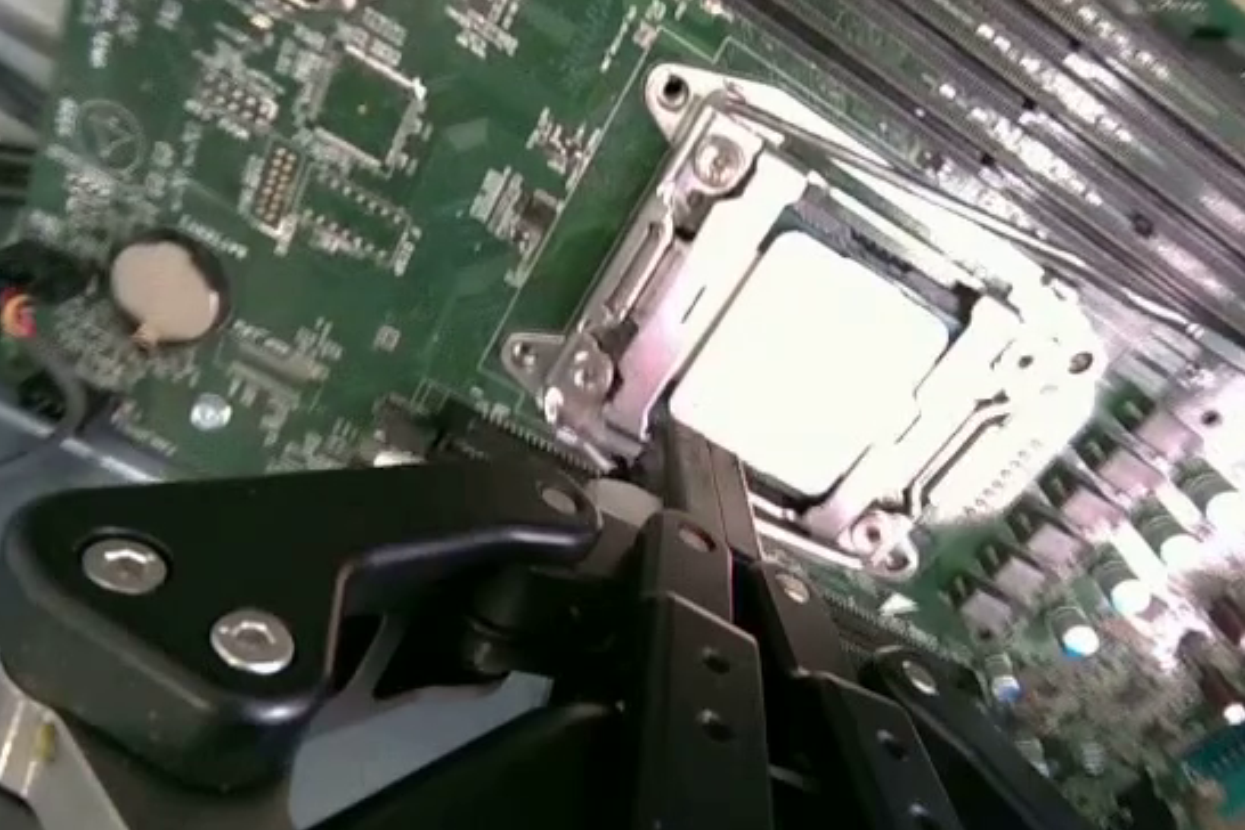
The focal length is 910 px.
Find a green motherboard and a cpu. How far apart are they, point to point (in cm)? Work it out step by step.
Green motherboard: pixel (350, 133), depth ≈ 16.1 cm
Cpu: pixel (815, 363), depth ≈ 17.1 cm
Difference across the image ≈ 9.4 cm
Depth difference = 17.1 − 16.1 = 1.0 cm
Total distance = √(difference across the image² + depth difference²) = √(9.4² + 1.0²) = 9.5 cm
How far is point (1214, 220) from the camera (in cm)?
15.9
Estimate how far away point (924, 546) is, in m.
0.20
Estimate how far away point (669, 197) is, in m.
0.16
